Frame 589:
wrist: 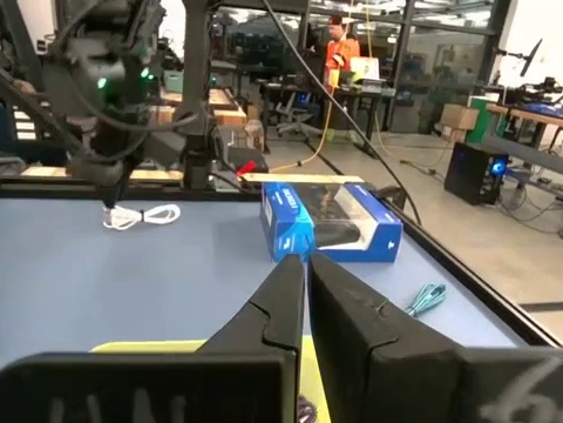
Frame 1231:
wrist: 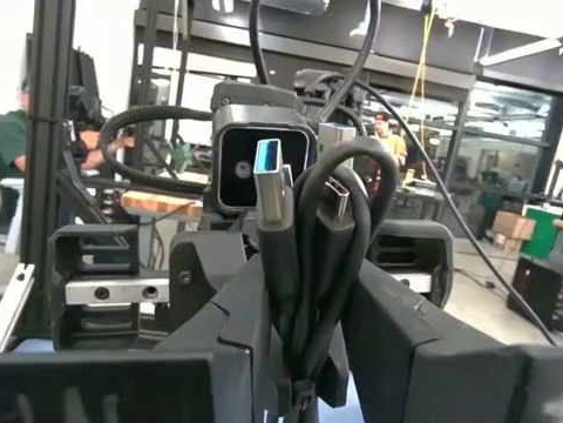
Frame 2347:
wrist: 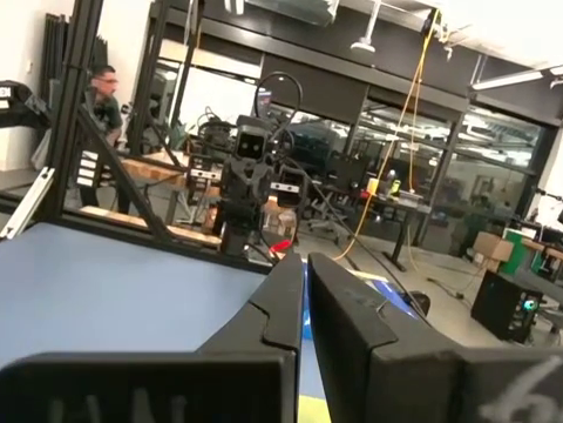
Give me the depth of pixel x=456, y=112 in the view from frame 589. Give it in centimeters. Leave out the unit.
490.3
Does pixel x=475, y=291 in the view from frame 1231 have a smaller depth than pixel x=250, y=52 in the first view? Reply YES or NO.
YES.
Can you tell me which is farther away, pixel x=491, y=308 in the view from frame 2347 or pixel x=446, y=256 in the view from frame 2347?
pixel x=446, y=256 in the view from frame 2347
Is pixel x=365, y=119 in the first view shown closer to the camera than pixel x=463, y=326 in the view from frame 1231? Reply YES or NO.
NO.
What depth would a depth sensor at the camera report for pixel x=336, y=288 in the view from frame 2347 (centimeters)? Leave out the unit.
8.2
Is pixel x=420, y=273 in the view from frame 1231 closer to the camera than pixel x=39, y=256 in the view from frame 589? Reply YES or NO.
YES.
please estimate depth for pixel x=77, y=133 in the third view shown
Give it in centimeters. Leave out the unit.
69.8
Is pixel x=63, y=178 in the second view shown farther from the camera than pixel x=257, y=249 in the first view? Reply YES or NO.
NO.
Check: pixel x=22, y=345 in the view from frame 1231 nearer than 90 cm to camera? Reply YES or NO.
YES.
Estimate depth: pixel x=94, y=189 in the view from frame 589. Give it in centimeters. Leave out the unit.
68.2
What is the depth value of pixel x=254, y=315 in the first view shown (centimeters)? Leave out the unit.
7.0
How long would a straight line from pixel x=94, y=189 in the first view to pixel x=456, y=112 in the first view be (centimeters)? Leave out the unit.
509.1
